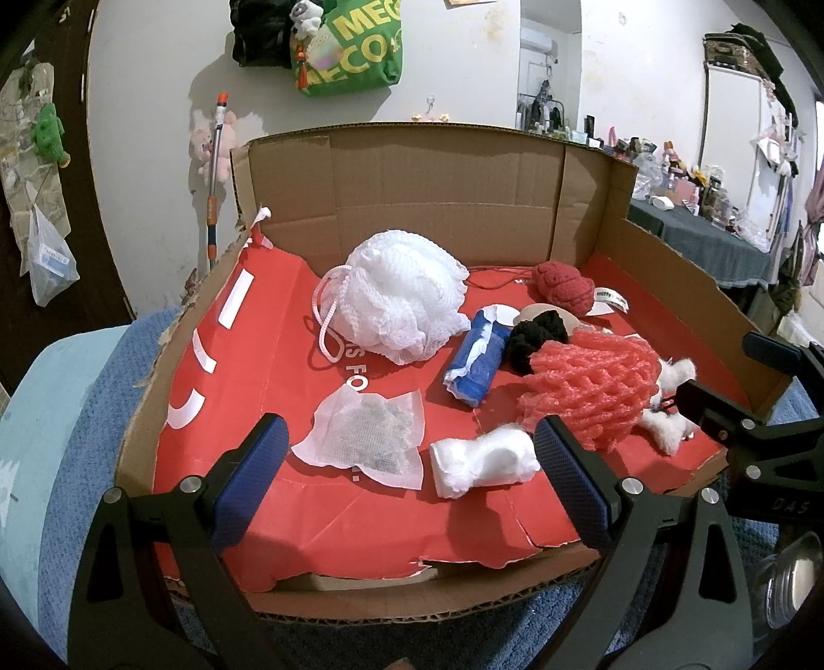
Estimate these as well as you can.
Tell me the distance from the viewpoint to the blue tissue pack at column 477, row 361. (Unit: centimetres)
17.4 cm
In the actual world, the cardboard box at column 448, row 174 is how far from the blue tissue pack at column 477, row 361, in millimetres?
164 mm
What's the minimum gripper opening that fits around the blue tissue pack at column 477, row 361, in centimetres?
2.5 cm
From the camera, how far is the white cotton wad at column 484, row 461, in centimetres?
12.3 cm
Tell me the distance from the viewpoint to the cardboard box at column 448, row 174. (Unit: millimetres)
245 mm
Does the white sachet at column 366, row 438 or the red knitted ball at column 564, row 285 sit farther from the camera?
The red knitted ball
